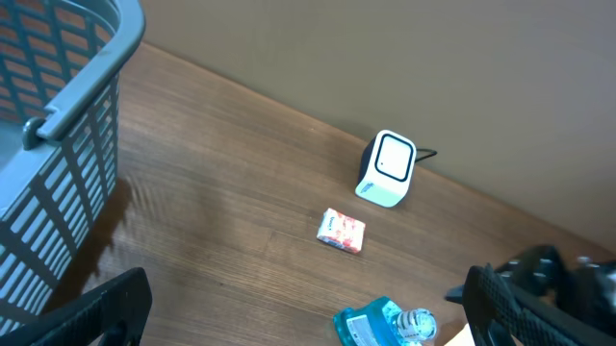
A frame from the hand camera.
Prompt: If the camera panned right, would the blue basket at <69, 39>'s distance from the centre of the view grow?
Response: yes

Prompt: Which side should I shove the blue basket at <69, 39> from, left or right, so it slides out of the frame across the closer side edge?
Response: right

